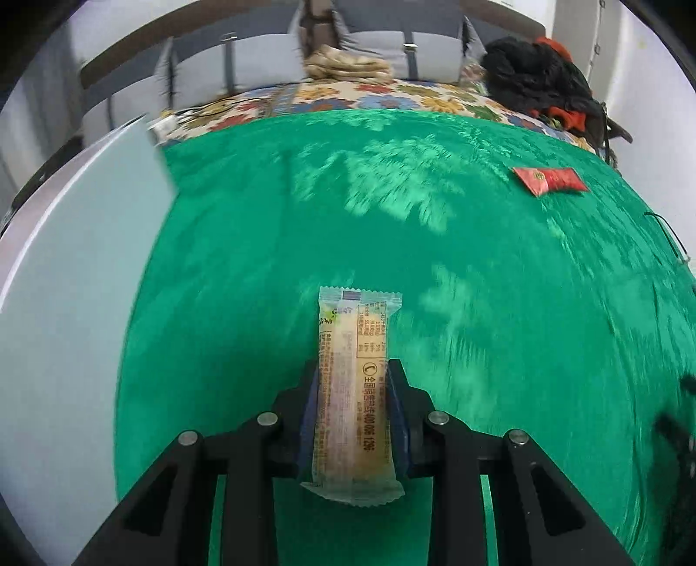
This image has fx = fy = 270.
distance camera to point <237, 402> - 5 in
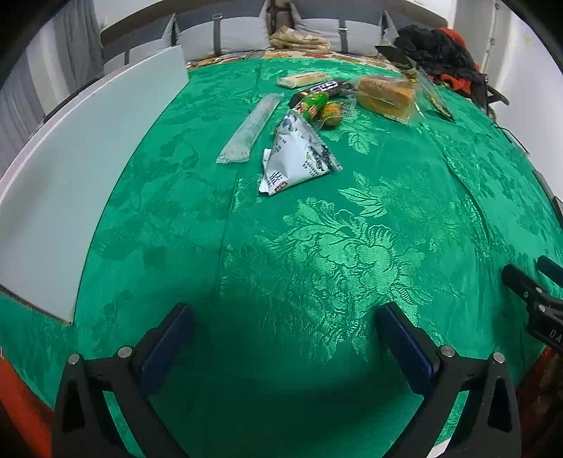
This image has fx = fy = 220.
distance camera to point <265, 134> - 8 in
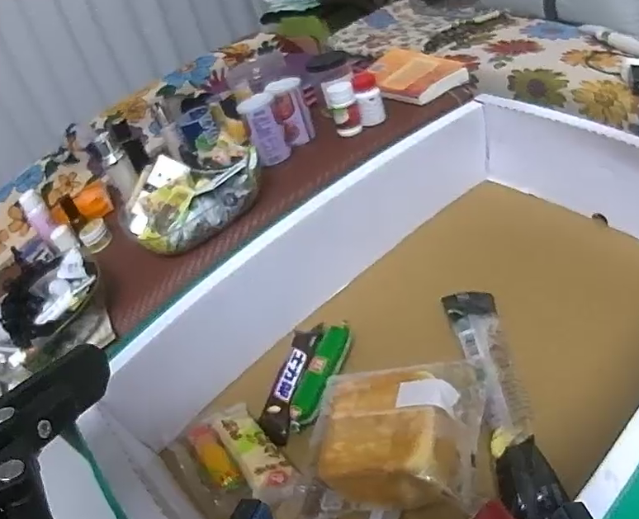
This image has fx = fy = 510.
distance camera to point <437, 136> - 20 in
